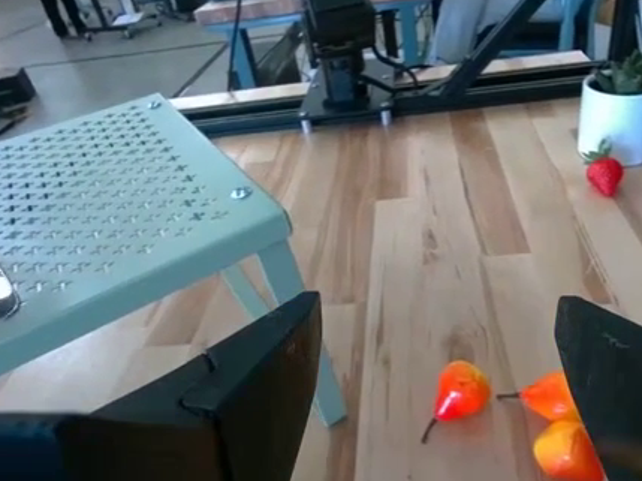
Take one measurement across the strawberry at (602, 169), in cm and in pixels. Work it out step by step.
Physical size ≈ 4.5 cm
Opposite edges: (593, 151), (615, 192)
Size in the image = √((615 - 593)² + (192 - 151)²) = 47 px
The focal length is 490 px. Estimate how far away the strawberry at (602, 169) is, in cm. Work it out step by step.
Depth = focal length · physical size / size in the image = 490 · 4.5 / 47 = 46.9 cm
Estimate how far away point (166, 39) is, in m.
4.824
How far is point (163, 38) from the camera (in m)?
4.900
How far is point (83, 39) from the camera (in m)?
5.067
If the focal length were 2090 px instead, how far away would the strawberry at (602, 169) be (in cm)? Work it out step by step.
Depth = focal length · physical size / size in the image = 2090 · 4.5 / 47 = 200.1 cm
